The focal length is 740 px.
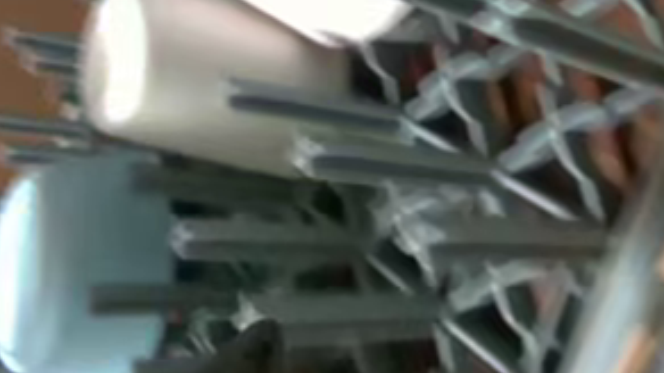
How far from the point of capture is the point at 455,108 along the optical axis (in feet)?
0.841

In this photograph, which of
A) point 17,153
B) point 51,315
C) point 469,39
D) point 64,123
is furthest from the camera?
point 64,123

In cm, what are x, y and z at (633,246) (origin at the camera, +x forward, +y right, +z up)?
(11.4, 4.8, -1.0)

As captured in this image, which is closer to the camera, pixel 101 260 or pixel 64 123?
pixel 101 260

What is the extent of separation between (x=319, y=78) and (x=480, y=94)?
65 millimetres

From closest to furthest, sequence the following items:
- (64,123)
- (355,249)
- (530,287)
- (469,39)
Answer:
(530,287)
(469,39)
(355,249)
(64,123)

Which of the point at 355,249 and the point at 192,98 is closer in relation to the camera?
the point at 192,98

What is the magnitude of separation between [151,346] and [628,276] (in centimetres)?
28.8

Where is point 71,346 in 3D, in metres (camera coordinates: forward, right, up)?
(0.353, -0.110, -0.068)

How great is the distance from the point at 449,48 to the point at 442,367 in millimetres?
115

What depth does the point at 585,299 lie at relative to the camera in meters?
0.219

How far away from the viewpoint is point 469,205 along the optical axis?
0.257 meters

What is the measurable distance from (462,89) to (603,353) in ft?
0.495

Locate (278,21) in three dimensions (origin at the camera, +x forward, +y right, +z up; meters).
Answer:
(0.278, -0.019, 0.062)

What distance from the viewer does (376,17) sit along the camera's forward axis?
0.789 feet

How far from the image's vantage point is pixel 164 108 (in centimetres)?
27.0

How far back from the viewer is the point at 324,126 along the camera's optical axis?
0.271 m

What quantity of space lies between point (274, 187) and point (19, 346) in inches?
5.30

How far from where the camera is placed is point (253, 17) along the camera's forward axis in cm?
27.6

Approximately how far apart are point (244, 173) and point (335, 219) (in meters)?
0.043

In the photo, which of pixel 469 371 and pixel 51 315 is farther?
pixel 51 315

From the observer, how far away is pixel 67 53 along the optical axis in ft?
1.506

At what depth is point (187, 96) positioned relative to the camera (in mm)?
270
